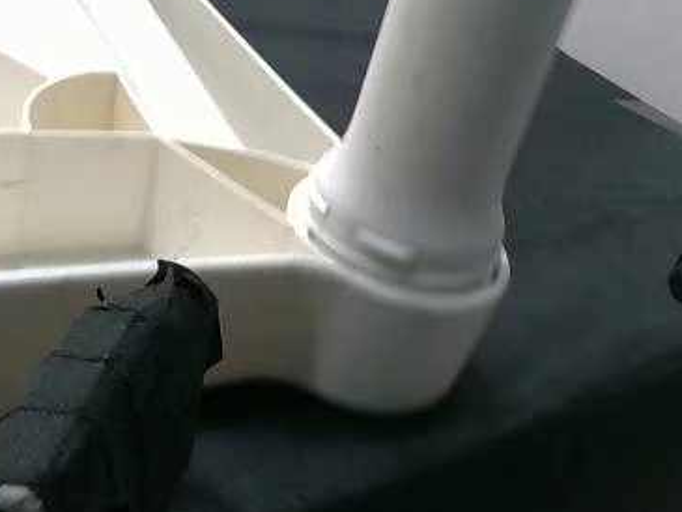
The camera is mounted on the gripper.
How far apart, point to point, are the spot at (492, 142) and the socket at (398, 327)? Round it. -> about 0.05 m
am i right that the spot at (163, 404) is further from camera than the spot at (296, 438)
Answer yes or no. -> no
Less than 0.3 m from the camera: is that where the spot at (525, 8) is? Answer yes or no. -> yes
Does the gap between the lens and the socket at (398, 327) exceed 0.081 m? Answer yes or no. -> yes
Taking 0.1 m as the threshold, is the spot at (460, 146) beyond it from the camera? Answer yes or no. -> yes
